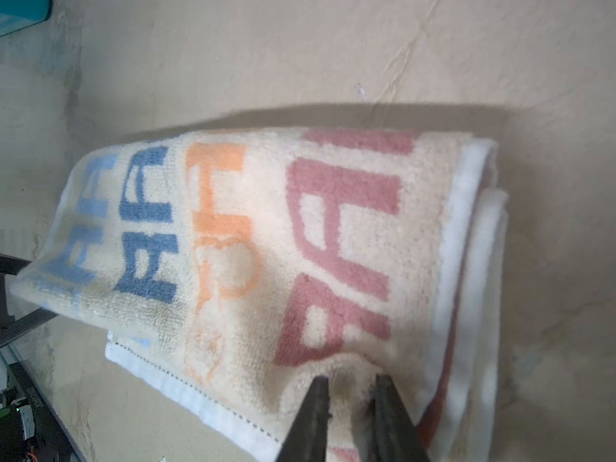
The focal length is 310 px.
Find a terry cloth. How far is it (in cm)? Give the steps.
Location: (266, 257)
Edge pixels: (253, 455), (263, 130)
Span in pixels = √((263 − 253)² + (455 − 130)²) = 325 px
Real span ≈ 14.0 cm
Depth = focal length × real span / span in pixels = 310 × 14.0 / 325 = 13.4 cm
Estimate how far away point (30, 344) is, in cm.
37.8
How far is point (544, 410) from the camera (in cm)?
9.1
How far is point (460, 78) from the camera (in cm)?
10.1
